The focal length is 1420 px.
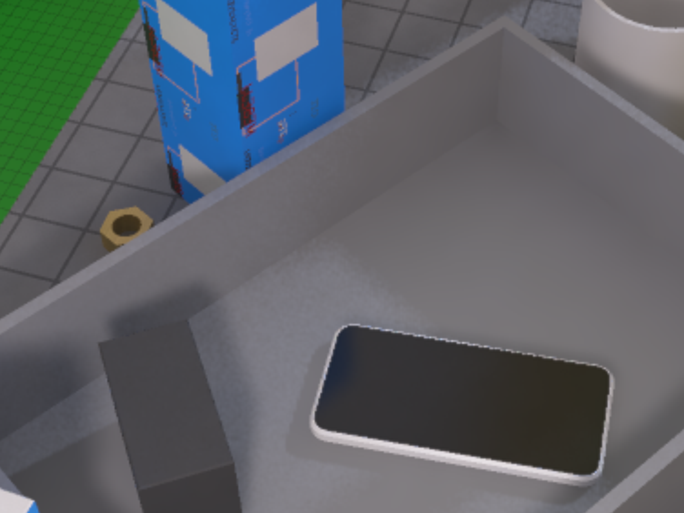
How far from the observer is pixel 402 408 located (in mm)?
708

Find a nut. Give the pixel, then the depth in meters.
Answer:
[124,224], 0.800 meters

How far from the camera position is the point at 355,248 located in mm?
788

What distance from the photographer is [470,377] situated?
28.32 inches

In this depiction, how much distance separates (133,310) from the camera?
0.72 metres

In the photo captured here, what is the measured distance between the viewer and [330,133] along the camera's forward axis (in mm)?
745

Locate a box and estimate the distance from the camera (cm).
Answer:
(237,8), 65.9 cm

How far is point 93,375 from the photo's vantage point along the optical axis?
2.402 feet

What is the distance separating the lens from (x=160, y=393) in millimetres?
648

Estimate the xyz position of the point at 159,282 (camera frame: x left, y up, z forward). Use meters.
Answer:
(0.092, -0.013, 0.723)

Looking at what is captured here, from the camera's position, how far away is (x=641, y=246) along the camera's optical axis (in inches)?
30.87
